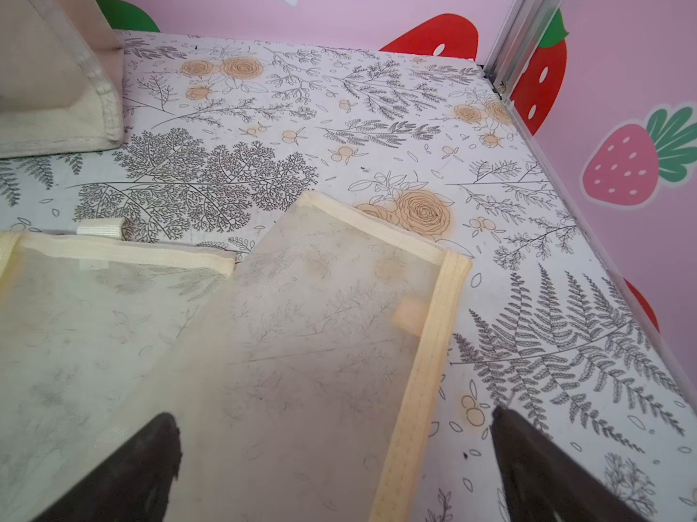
Of the point at (2, 175) and the point at (597, 472), which lies nearer to the camera? Return JSON.
Answer: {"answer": "point at (597, 472)"}
In this picture, how far from the camera is the point at (227, 501) in cm? Return JSON.
Answer: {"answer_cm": 12.1}
camera to the point at (475, 183) distance pls
Report lengths in cm. Return JSON.
Answer: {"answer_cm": 26.5}
depth from camera for the point at (658, 371)
Report lengths in cm. Return JSON.
Answer: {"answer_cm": 20.0}
Depth of the point at (321, 151) from the viewer in cm? Return JSON.
Answer: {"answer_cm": 25.7}
